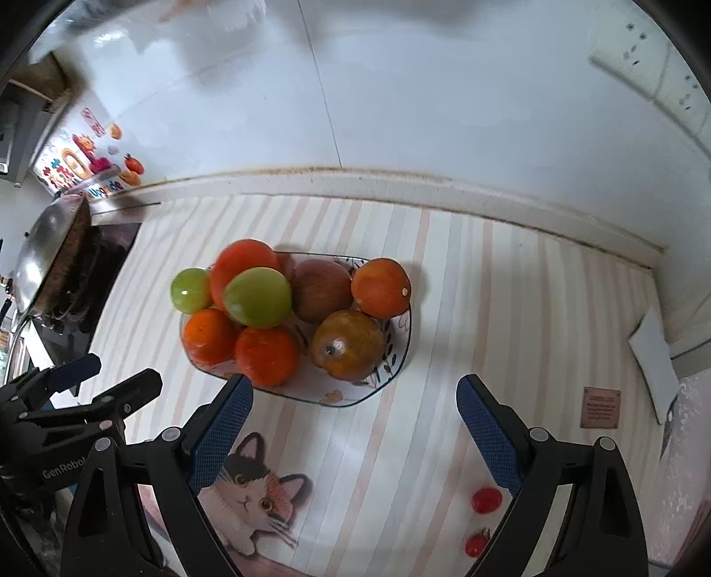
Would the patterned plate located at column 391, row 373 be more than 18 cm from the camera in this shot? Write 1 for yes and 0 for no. 1
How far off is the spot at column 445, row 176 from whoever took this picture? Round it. Approx. 31 cm
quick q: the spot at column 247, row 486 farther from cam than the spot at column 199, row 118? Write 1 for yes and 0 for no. 0
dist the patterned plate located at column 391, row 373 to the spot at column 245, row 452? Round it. Approx. 18 cm
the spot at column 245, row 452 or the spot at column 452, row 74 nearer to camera The spot at column 452, row 74
